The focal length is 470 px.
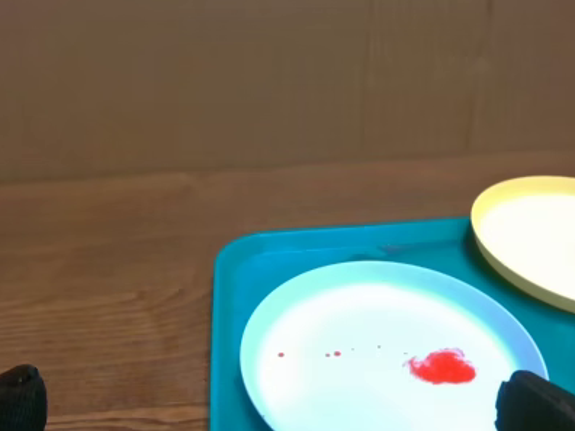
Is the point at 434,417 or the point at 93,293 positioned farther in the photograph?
the point at 93,293

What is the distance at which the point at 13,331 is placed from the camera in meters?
0.351

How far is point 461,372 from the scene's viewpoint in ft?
0.991

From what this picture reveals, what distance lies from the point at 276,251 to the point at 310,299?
0.083 meters

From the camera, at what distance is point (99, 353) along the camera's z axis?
0.332 meters

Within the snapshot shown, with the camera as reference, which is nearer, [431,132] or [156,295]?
[156,295]

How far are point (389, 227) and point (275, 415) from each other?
22.9 cm

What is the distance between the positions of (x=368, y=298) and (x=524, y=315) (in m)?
0.116

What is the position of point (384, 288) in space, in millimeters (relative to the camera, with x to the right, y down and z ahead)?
(75, 57, 371)

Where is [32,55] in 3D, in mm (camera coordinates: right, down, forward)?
(-296, -185, 537)

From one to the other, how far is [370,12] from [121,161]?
1.174 ft

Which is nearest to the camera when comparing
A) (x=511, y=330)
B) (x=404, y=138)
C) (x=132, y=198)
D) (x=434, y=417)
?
(x=434, y=417)

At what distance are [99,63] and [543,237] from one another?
1.662ft

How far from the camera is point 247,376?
28.8 cm

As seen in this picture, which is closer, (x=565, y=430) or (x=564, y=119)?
(x=565, y=430)

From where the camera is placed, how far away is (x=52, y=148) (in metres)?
0.590

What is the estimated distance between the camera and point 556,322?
1.136 feet

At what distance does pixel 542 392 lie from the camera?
83 millimetres

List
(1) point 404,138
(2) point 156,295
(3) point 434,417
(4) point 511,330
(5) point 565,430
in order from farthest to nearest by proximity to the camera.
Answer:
(1) point 404,138, (2) point 156,295, (4) point 511,330, (3) point 434,417, (5) point 565,430

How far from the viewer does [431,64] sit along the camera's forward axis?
23.23 inches

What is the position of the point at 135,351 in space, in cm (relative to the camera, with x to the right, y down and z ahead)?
(-10.9, 9.8, 33.2)

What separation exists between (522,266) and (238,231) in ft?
0.845

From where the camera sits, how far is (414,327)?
33.9 cm
